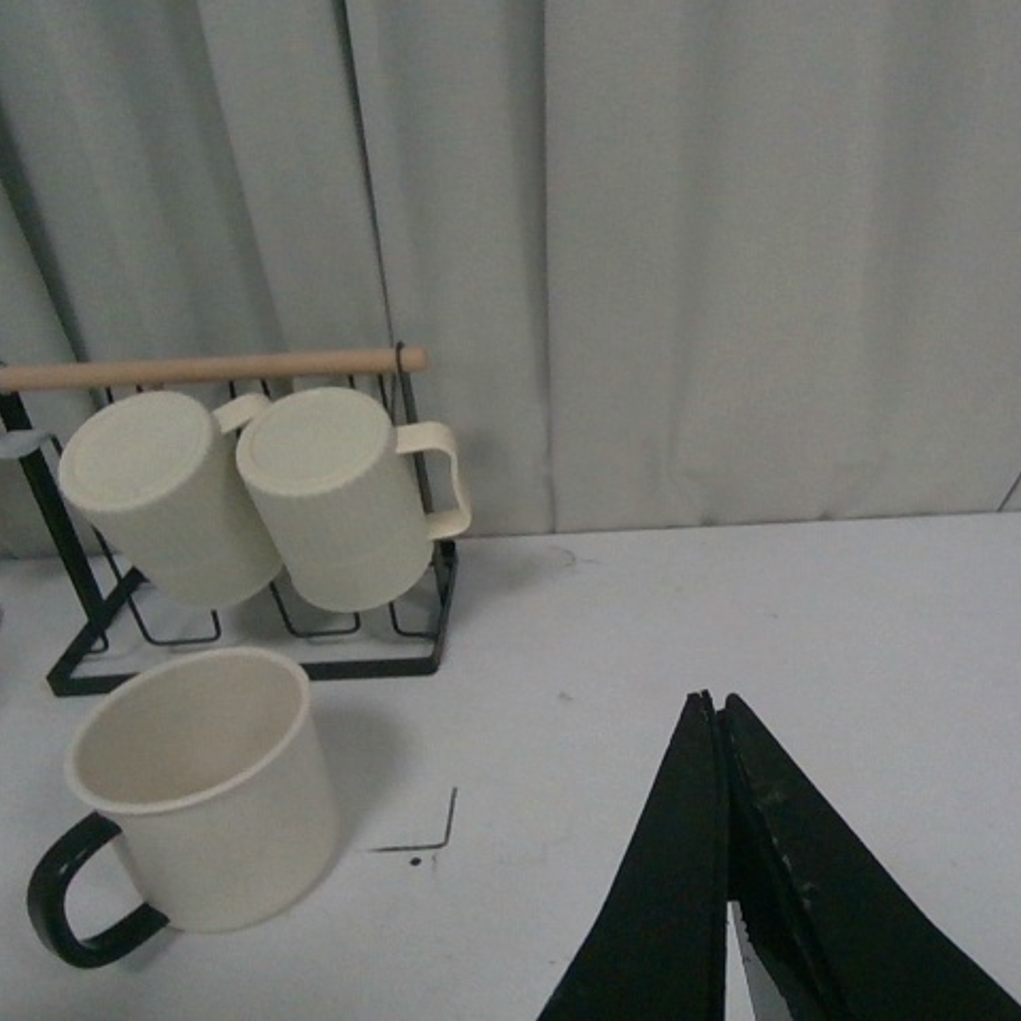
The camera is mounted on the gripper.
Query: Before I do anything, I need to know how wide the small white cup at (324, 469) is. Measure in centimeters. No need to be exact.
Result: 10 centimeters
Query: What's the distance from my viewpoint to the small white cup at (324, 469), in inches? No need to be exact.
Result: 16 inches
